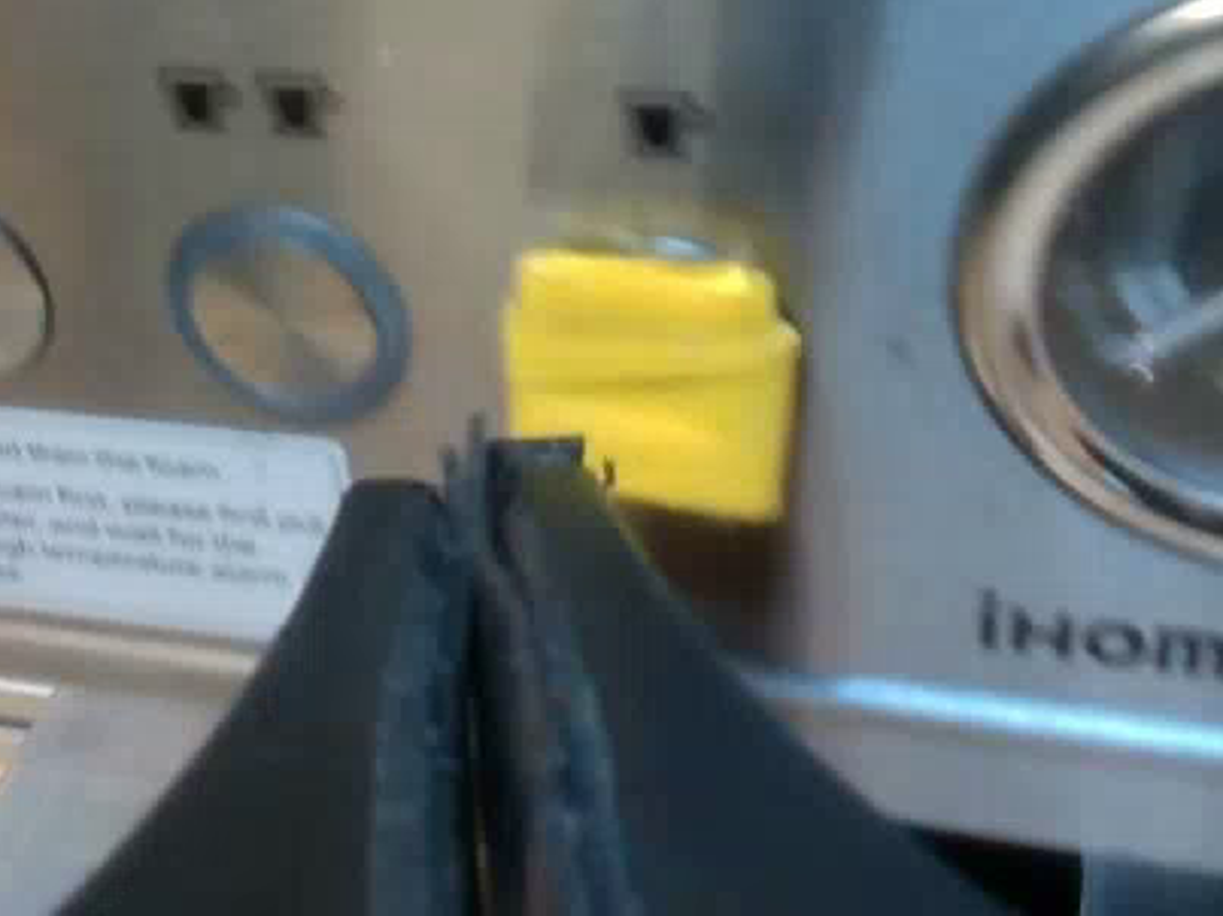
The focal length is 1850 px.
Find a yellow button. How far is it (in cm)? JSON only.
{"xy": [647, 371], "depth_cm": 13.4}
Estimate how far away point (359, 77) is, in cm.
13.1
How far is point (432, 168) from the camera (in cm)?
13.3
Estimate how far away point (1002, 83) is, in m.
0.120
